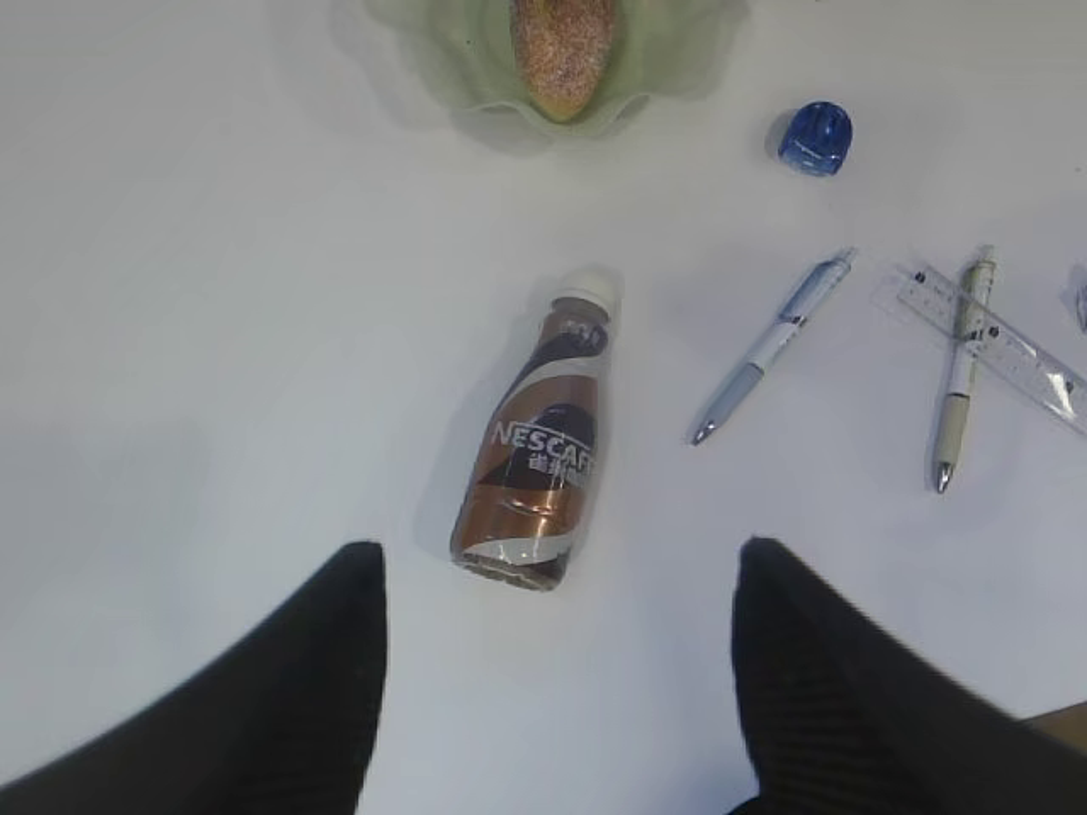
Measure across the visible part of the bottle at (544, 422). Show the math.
Physical size ≈ 5.6 cm
Edge pixels: (497, 407), (602, 441)
Size in pixels = sqrt((602 - 497)^2 + (441 - 407)^2) = 110 px
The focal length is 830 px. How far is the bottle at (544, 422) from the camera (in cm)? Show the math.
Distance = focal length * physical size / size in pixels = 830 * 5.6 / 110 = 42.3 cm
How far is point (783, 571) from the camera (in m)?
0.106
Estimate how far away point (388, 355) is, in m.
0.466
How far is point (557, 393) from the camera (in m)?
0.411
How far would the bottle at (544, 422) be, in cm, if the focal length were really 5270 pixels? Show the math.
Distance = focal length * physical size / size in pixels = 5270 * 5.6 / 110 = 268.3 cm
